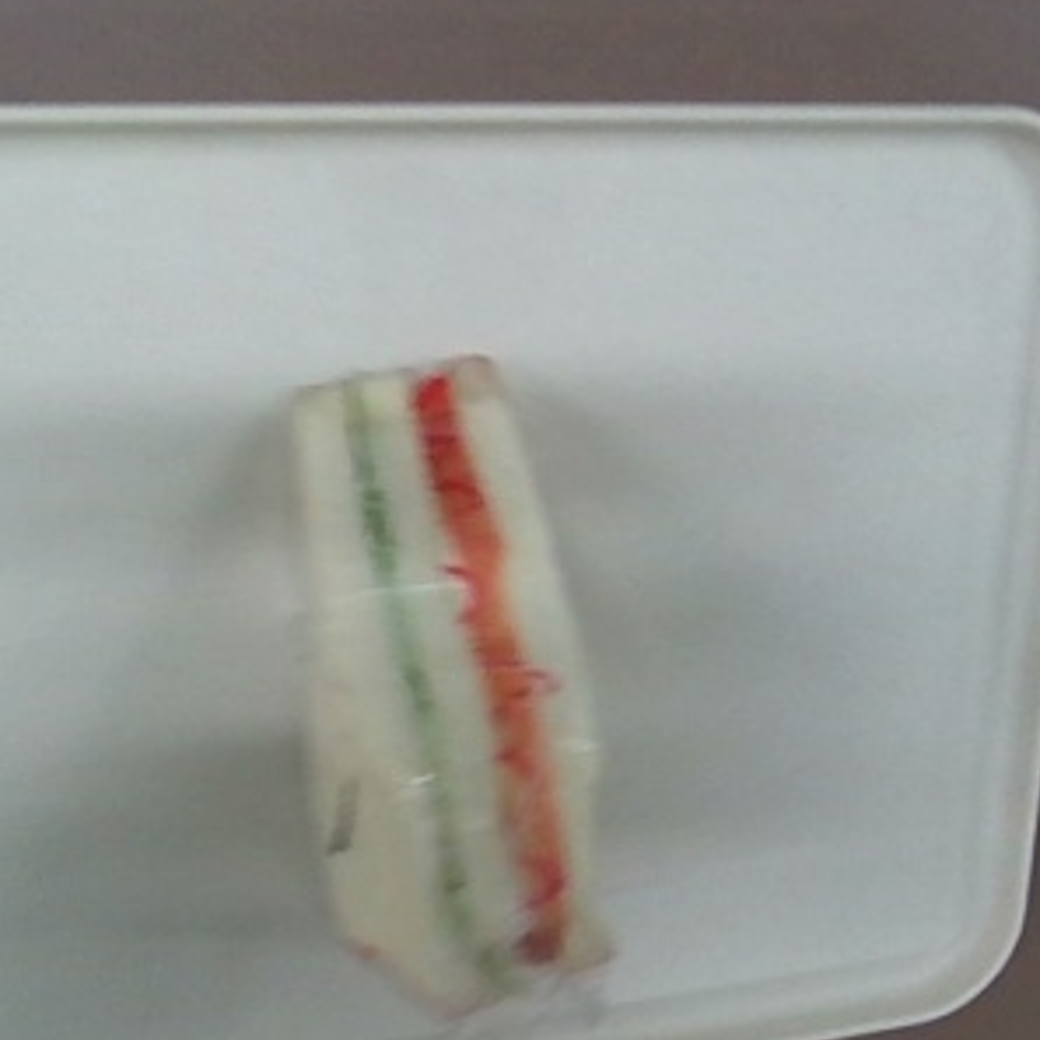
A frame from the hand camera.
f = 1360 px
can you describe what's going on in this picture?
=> a wrapped sandwich with a green layer and a red-orange layer sits on a white tray with rounded corners. the tray is resting on a brownish surface, and the picture is a bit blurry.
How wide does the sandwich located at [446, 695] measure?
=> Around 6.6 cm
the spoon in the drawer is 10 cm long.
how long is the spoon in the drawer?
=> the spoon in the drawer is 10 cm long.
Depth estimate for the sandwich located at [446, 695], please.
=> Around 29.3 cm
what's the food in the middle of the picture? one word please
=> sandwich
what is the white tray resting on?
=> the white tray is resting on a brownish surface.
